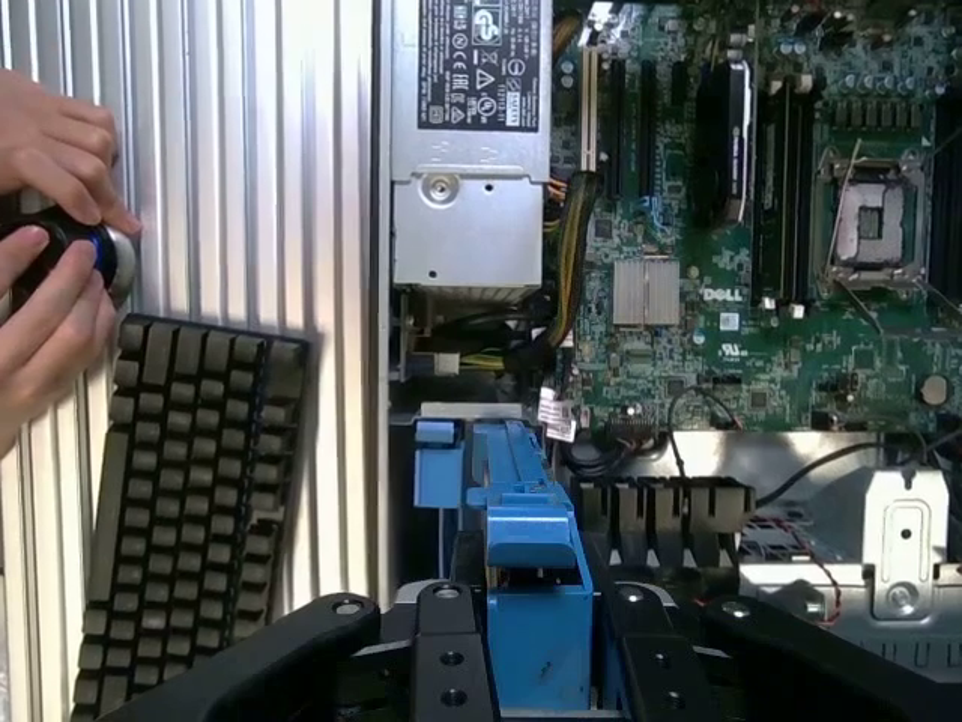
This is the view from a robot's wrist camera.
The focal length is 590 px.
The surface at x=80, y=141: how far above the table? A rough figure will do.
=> Its height is 4 centimeters.
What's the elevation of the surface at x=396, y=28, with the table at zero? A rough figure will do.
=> It's 17 centimeters up.
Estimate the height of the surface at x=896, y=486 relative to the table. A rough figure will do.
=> Its height is 9 centimeters.
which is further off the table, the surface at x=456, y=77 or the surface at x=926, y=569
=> The surface at x=456, y=77 is higher.
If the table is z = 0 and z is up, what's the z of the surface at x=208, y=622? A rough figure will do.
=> It's 3 centimeters up.
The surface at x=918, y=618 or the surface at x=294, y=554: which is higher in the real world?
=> It's the surface at x=918, y=618.
